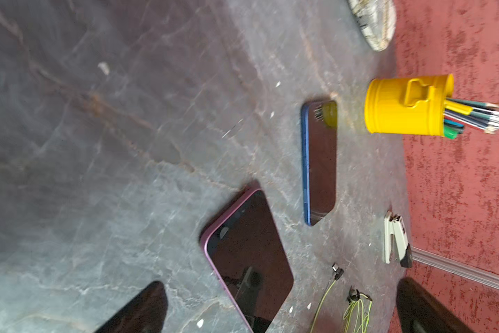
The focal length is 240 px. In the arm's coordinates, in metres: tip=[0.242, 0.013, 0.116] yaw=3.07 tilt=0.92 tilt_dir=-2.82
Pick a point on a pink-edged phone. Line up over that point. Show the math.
Pink-edged phone: pixel (241, 242)
Where the gripper would land: (162, 219)
Offset right in the image ≈ 0.061 m
Offset up in the image ≈ -0.038 m
Image right, in the arm's axes = (cos(yaw), sin(yaw)) = (cos(3.07), sin(3.07)) = (-0.997, 0.072)
Image up, in the arm's axes = (-sin(yaw), cos(yaw)) = (-0.072, -0.997)
Move = offset right * image right + offset up * image up = 0.061 * (-0.997, 0.072) + (-0.038) * (-0.072, -0.997) = (-0.058, 0.042) m
New position = tip + move = (0.242, 0.013) + (-0.058, 0.042) = (0.184, 0.055) m
Length of the move = sqrt((-0.058)^2 + 0.042^2) = 0.072 m
Lined up before moving (within 0.02 m)? 0.072 >= 0.02, so no
